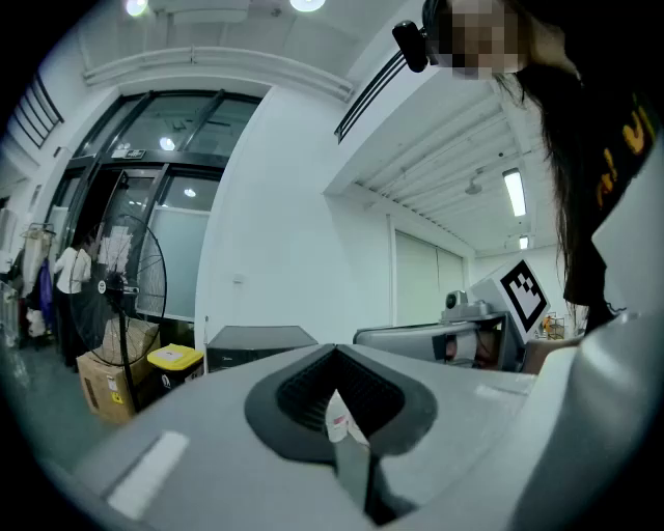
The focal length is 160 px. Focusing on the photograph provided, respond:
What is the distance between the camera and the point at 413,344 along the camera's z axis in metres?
0.108

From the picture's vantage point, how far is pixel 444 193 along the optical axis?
1.870 m

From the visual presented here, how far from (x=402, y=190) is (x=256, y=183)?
1.891 meters

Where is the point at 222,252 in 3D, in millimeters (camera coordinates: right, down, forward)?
(-1017, -133, 1253)

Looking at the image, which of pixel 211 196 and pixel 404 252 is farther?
pixel 404 252

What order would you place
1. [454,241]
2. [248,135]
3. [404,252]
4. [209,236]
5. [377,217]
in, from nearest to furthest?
[209,236] → [248,135] → [377,217] → [404,252] → [454,241]

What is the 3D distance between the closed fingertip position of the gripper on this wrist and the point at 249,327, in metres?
1.211

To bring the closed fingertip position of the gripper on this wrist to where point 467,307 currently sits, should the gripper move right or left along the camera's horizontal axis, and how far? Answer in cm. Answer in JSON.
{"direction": "right", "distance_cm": 12.5}

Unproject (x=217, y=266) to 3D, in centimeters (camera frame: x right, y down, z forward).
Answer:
(-104.8, -0.9, 121.9)

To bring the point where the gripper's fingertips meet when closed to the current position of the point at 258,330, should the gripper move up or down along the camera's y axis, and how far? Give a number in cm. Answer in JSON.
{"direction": "down", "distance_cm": 39.6}

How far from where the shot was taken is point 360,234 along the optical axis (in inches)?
78.83

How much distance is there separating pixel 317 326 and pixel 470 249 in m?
4.946

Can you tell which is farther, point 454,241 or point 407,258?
point 454,241

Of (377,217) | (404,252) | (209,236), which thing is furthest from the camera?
(404,252)

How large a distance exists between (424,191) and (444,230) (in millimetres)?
1628

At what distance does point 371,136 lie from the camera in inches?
41.10

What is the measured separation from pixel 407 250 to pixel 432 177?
1.348 meters

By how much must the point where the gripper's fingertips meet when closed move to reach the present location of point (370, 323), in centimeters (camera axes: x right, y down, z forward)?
(46.6, 66.2, 178.9)

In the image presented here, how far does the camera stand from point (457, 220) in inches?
99.74

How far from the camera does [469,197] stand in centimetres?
180.5

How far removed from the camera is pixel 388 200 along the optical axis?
87.60 inches

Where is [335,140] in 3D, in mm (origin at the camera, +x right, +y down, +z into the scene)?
(30, -1992, 2058)

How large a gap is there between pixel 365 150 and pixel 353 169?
25.5 centimetres

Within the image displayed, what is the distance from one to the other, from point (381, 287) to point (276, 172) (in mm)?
1943

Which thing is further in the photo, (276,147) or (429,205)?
(429,205)

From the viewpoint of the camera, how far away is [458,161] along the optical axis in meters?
1.274

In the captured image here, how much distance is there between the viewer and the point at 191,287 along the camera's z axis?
1320 mm
